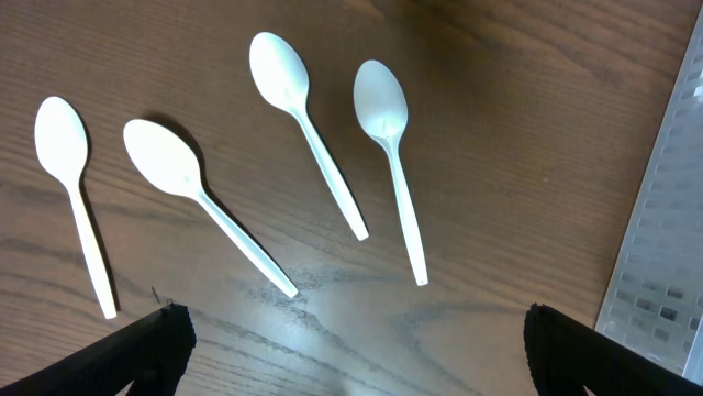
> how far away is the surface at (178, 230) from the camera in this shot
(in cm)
26.5
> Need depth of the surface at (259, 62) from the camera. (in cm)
25.8
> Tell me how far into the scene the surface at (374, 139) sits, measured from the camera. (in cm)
26.3
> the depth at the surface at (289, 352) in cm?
26.8
